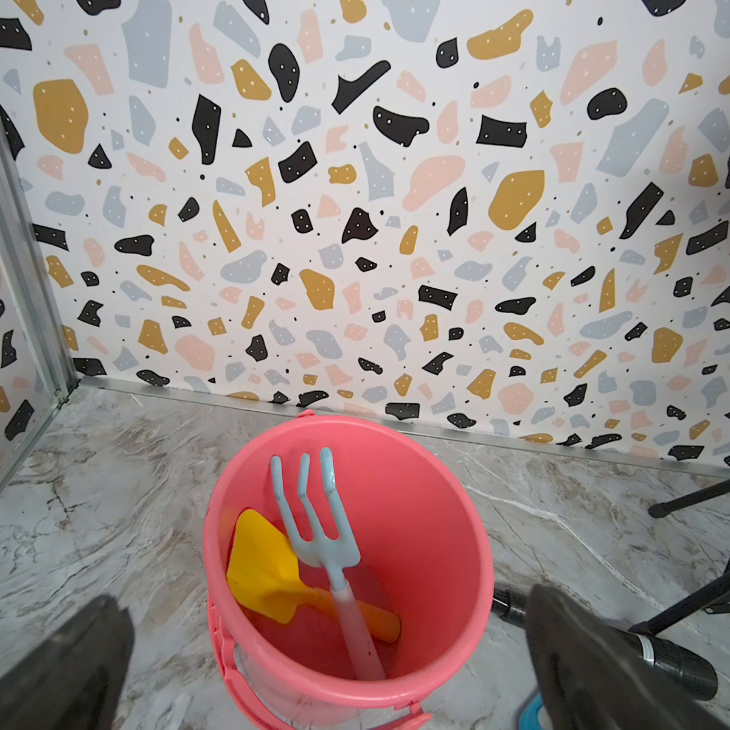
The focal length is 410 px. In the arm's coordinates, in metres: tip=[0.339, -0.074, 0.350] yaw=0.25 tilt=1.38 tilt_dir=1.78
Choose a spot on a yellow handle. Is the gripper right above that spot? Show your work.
Yellow handle: at (382, 622)
Going straight down, the gripper lands: below the picture
Offset right in the picture ~ 0.107 m
Offset up in the picture ~ 0.129 m
Picture right, in the arm's axes = (cos(yaw), sin(yaw)) = (cos(0.25), sin(0.25)) = (0.969, 0.247)
Picture up, in the arm's axes = (-sin(yaw), cos(yaw)) = (-0.247, 0.969)
Move = offset right * picture right + offset up * picture up = 0.107 * (0.969, 0.247) + 0.129 * (-0.247, 0.969) = (0.072, 0.151) m
Target = tip + move = (0.339, -0.074) + (0.072, 0.151) = (0.411, 0.077) m
Distance to move = sqrt(0.072**2 + 0.151**2) = 0.167 m
Lined up (within 0.02 m)? 0.167 >= 0.02, so no
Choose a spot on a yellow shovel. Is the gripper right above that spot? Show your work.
Yellow shovel: at (269, 589)
Going straight down, the gripper lands: below the picture
Offset right in the picture ~ -0.004 m
Offset up in the picture ~ 0.126 m
Picture right, in the arm's axes = (cos(yaw), sin(yaw)) = (cos(0.25), sin(0.25)) = (0.969, 0.247)
Picture up, in the arm's axes = (-sin(yaw), cos(yaw)) = (-0.247, 0.969)
Move = offset right * picture right + offset up * picture up = -0.004 * (0.969, 0.247) + 0.126 * (-0.247, 0.969) = (-0.035, 0.121) m
Target = tip + move = (0.339, -0.074) + (-0.035, 0.121) = (0.304, 0.047) m
Distance to move = sqrt((-0.035)**2 + 0.121**2) = 0.126 m
Lined up (within 0.02 m)? 0.126 >= 0.02, so no
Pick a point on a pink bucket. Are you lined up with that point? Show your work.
Pink bucket: at (423, 571)
Going straight down, the gripper lands: below the picture
Offset right in the picture ~ 0.133 m
Offset up in the picture ~ 0.149 m
Picture right, in the arm's axes = (cos(yaw), sin(yaw)) = (cos(0.25), sin(0.25)) = (0.969, 0.247)
Picture up, in the arm's axes = (-sin(yaw), cos(yaw)) = (-0.247, 0.969)
Move = offset right * picture right + offset up * picture up = 0.133 * (0.969, 0.247) + 0.149 * (-0.247, 0.969) = (0.092, 0.177) m
Target = tip + move = (0.339, -0.074) + (0.092, 0.177) = (0.431, 0.103) m
Distance to move = sqrt(0.092**2 + 0.177**2) = 0.199 m
Lined up (within 0.02 m)? 0.199 >= 0.02, so no
